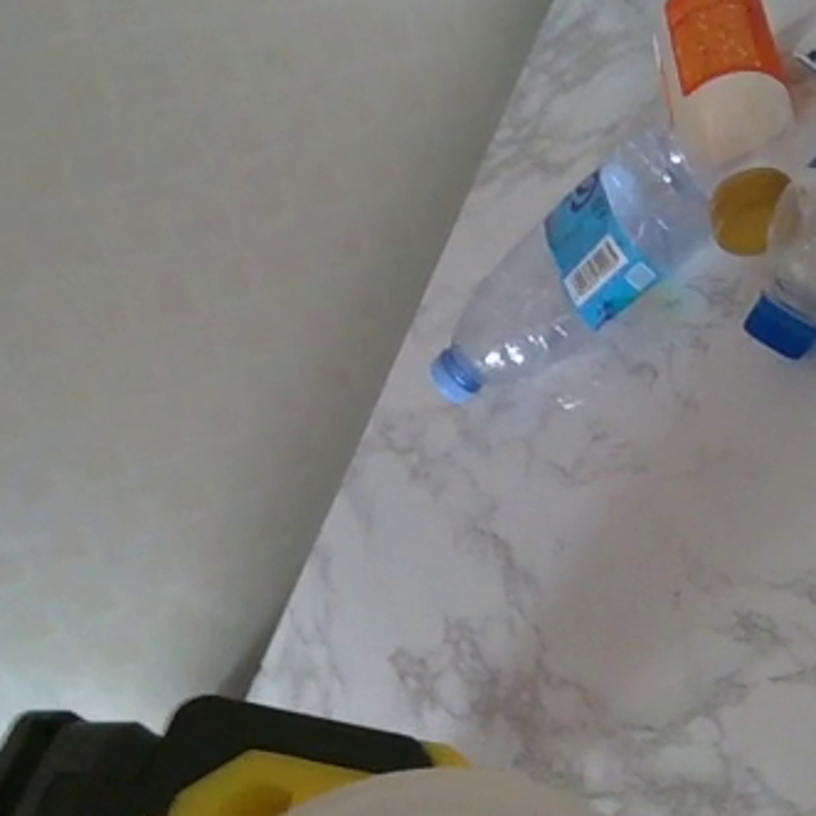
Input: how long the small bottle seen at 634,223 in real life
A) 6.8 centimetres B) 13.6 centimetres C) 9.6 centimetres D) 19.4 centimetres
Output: D
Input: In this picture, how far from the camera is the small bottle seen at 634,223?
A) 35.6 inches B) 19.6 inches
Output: B
